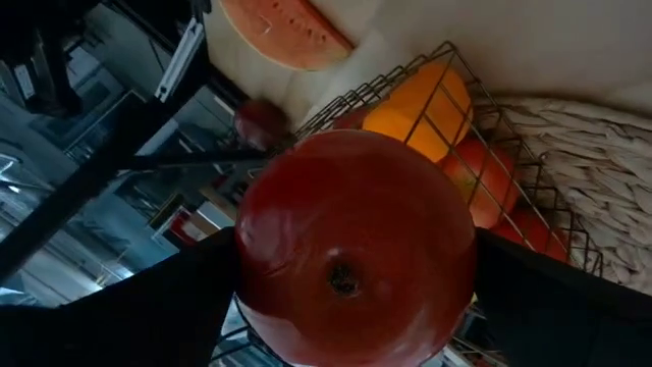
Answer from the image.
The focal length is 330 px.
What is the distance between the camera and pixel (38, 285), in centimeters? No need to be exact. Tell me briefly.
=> Maybe 382 centimeters.
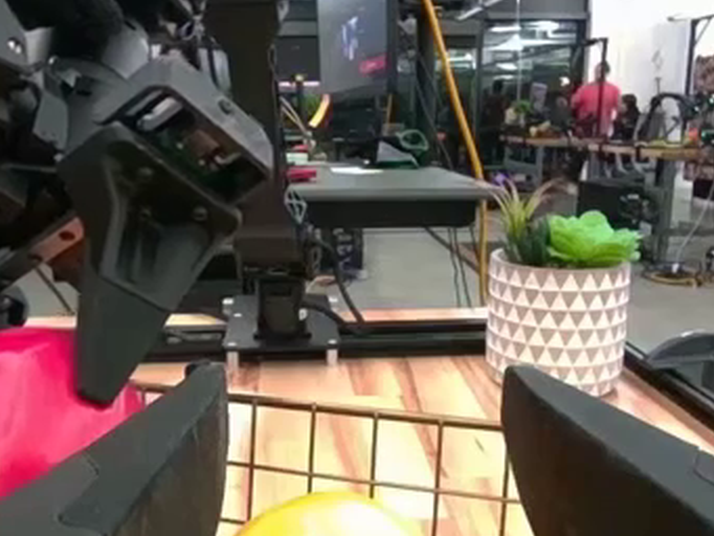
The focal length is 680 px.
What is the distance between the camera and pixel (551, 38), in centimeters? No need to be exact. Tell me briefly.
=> Maybe 545 centimeters.
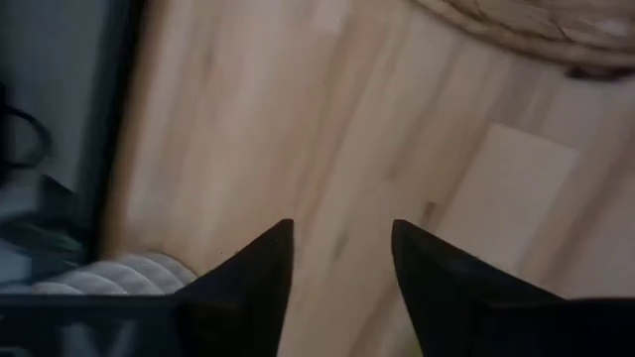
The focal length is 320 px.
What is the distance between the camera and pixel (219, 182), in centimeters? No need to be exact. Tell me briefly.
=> Maybe 24 centimeters.
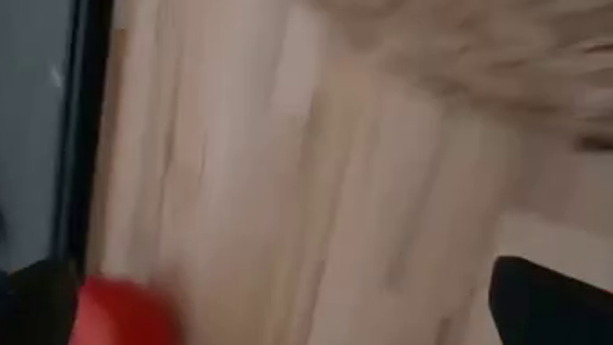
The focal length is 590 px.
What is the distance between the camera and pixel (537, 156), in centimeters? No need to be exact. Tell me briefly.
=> Maybe 24 centimeters.
